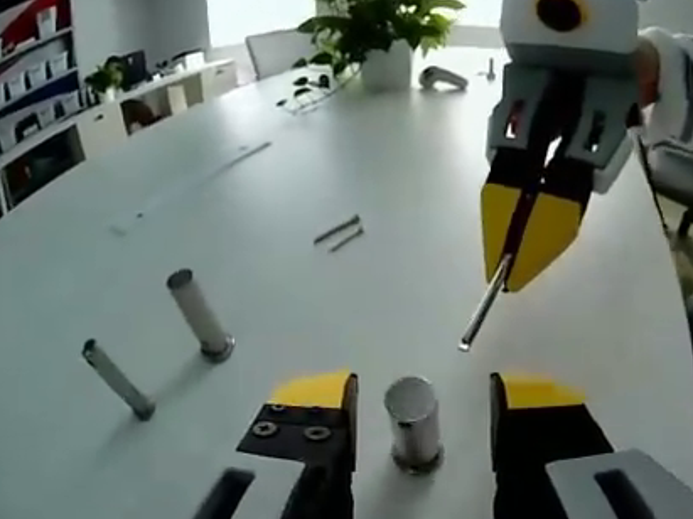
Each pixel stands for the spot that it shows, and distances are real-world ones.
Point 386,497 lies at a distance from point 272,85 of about 1193 mm.
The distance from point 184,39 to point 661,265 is 5044 mm.
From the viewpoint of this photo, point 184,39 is 3661 mm away.
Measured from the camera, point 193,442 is 183 mm away.
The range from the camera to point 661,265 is 222 mm.
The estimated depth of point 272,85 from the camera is 1083 mm.
